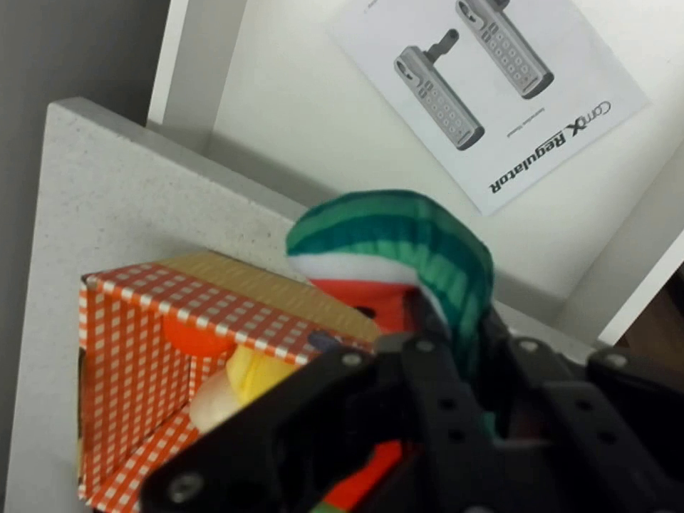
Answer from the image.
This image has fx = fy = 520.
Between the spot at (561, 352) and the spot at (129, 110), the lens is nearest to the spot at (561, 352).
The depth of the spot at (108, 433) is 13.7 inches.
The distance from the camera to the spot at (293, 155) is 19.4 inches.
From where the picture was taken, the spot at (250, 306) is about 11.3 inches away.
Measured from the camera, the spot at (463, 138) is 17.3 inches away.
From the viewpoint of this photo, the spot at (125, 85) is 21.3 inches away.
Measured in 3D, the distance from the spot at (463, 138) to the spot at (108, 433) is 13.7 inches.
